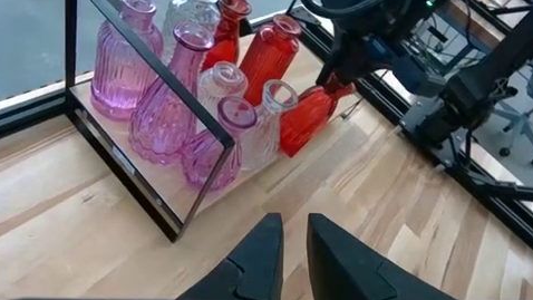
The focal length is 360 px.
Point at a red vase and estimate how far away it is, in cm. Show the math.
Pixel: (269, 57)
Opposite edges: (249, 48), (286, 69)
Span in the image = sqrt((286 - 249)^2 + (69 - 48)^2) = 43 px
Real span: about 4.9 cm
Distance = focal length * real span / span in the image = 360 * 4.9 / 43 = 41.0 cm
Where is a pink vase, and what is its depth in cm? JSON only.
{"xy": [202, 152], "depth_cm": 34.0}
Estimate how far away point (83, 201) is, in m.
0.37
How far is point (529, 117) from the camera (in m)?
2.96
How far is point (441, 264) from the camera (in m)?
0.54
